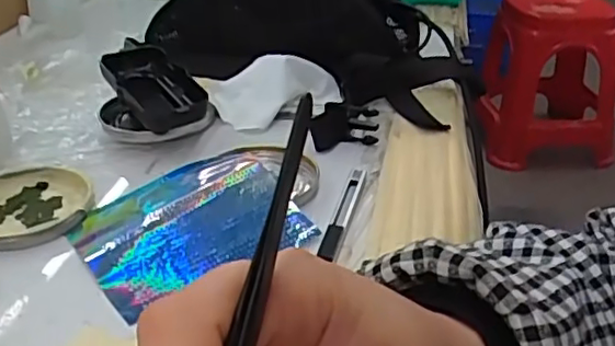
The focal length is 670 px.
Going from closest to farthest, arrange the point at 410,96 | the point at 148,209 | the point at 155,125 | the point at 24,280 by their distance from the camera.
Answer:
the point at 24,280 → the point at 148,209 → the point at 155,125 → the point at 410,96

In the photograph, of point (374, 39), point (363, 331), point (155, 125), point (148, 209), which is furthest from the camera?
point (374, 39)

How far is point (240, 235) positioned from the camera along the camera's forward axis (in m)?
0.403

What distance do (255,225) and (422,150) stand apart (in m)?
0.151

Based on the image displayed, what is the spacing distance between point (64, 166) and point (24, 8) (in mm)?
388

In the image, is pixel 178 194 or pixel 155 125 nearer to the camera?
pixel 178 194

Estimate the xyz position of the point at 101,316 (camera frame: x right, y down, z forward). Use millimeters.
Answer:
(-105, 73, 350)

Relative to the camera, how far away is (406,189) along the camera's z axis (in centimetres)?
44.3

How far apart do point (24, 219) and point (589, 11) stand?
1.950m

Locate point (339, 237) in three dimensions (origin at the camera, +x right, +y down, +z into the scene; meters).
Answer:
(0.019, 0.038, 0.401)

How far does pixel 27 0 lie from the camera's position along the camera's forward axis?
77.4 cm

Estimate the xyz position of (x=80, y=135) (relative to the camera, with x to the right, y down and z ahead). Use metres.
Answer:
(-0.174, -0.029, 0.521)

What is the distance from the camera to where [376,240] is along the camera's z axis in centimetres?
40.1

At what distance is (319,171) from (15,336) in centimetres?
21.6

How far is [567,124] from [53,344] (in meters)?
2.041

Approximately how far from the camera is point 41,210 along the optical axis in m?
0.432

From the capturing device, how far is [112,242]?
15.70 inches

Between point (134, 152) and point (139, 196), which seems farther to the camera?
point (134, 152)

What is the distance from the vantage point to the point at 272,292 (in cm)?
16.0

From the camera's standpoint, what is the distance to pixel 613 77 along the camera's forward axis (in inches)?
76.40

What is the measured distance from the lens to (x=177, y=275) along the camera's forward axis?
1.239 feet

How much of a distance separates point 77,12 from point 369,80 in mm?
382

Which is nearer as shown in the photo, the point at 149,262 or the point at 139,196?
the point at 149,262
